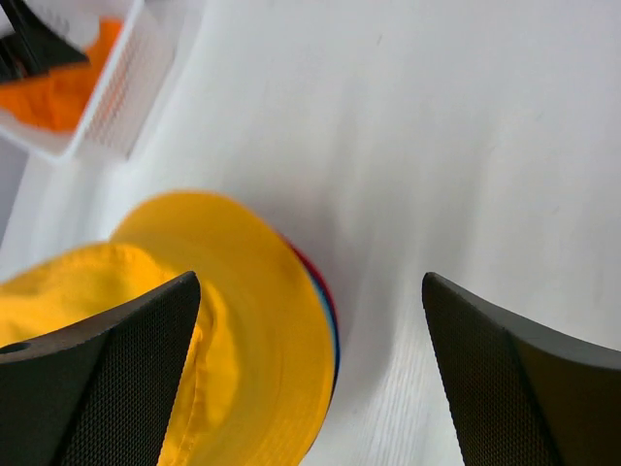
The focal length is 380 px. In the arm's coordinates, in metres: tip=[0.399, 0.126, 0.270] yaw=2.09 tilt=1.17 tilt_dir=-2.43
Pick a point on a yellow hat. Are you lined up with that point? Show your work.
Yellow hat: at (250, 407)
Going straight down, the gripper lands at: (410, 305)
Offset right in the image ≈ -0.060 m
Offset up in the image ≈ -0.064 m
Image right, in the arm's axes = (cos(yaw), sin(yaw)) = (cos(2.09), sin(2.09)) = (-0.496, 0.868)
Image up, in the arm's axes = (-sin(yaw), cos(yaw)) = (-0.868, -0.496)
Move = offset right × image right + offset up × image up = -0.060 × (-0.496, 0.868) + (-0.064) × (-0.868, -0.496) = (0.085, -0.020) m
New position = tip + move = (0.399, 0.126) + (0.085, -0.020) = (0.484, 0.106) m
Distance to move = √(0.085² + (-0.020)²) = 0.087 m
Lined up (within 0.02 m)? 0.087 ≥ 0.02, so no
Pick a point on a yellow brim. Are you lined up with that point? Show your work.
Yellow brim: at (253, 279)
Going straight down, the gripper lands at: (410, 305)
Offset right in the image ≈ -0.070 m
Offset up in the image ≈ 0.010 m
Image right, in the arm's axes = (cos(yaw), sin(yaw)) = (cos(2.09), sin(2.09)) = (-0.496, 0.868)
Image up, in the arm's axes = (-sin(yaw), cos(yaw)) = (-0.868, -0.496)
Move = offset right × image right + offset up × image up = -0.070 × (-0.496, 0.868) + 0.010 × (-0.868, -0.496) = (0.026, -0.066) m
New position = tip + move = (0.399, 0.126) + (0.026, -0.066) = (0.425, 0.060) m
Distance to move = √(0.026² + (-0.066)²) = 0.071 m
Lined up (within 0.02 m)? 0.071 ≥ 0.02, so no
